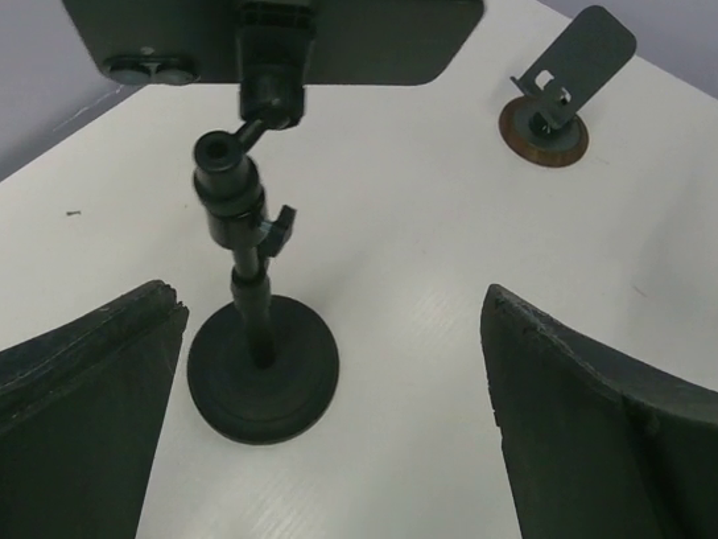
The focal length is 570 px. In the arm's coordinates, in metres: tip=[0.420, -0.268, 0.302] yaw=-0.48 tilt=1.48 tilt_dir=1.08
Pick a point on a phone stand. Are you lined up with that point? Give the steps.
Phone stand: pixel (261, 366)
Spot straight below the gripper: (300, 488)
Error right in the image ≈ -0.032 m
Error up in the image ≈ 0.077 m
Image right, in the arm's axes = (cos(yaw), sin(yaw)) = (cos(-0.48), sin(-0.48)) = (0.887, -0.462)
Image up, in the arm's axes = (-sin(yaw), cos(yaw)) = (0.462, 0.887)
Move = error right · image right + error up · image up = -0.032 · (0.887, -0.462) + 0.077 · (0.462, 0.887) = (0.007, 0.083) m
New position = tip + move = (0.420, -0.268) + (0.007, 0.083) = (0.427, -0.185) m
Distance to move = √(0.007² + 0.083²) = 0.083 m
Lined up (within 0.02 m)? 0.083 ≥ 0.02, so no
